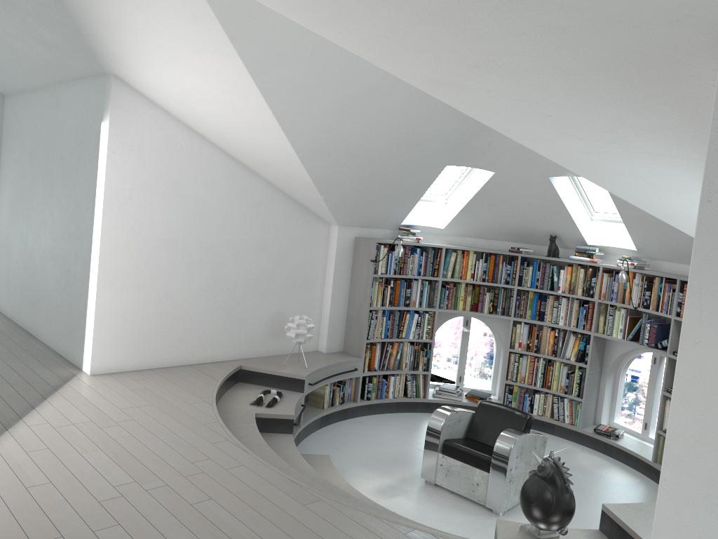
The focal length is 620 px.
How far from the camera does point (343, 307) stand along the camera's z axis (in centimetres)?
728

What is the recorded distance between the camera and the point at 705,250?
7.39 ft

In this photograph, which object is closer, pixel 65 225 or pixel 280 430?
pixel 280 430

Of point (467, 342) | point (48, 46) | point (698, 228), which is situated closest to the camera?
point (698, 228)

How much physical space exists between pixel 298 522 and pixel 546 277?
15.9ft

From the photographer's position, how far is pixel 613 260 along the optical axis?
7.17 meters

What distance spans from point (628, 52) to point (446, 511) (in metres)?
3.94

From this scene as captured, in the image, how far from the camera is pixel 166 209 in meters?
5.75

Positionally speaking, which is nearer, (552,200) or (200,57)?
(200,57)

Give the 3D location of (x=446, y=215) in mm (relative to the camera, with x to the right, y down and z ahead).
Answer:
(1073, -435, 7580)

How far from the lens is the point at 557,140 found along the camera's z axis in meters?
3.38

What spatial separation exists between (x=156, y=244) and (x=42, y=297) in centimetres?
165

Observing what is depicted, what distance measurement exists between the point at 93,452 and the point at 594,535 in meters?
3.18

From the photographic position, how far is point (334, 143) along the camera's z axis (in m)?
5.34

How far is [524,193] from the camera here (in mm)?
6823

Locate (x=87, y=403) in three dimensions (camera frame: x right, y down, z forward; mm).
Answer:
(-2084, 1167, 4767)

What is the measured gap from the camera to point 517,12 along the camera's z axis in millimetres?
2550

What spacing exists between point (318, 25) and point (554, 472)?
2.84 m

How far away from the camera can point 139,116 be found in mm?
5472

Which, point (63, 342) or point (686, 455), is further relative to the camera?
point (63, 342)

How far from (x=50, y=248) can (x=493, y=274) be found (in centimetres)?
493

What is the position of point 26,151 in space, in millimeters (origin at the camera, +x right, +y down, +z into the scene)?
(-3703, -1110, 6933)

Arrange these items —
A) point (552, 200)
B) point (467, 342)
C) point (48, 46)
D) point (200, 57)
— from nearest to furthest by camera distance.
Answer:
point (200, 57) < point (48, 46) < point (552, 200) < point (467, 342)
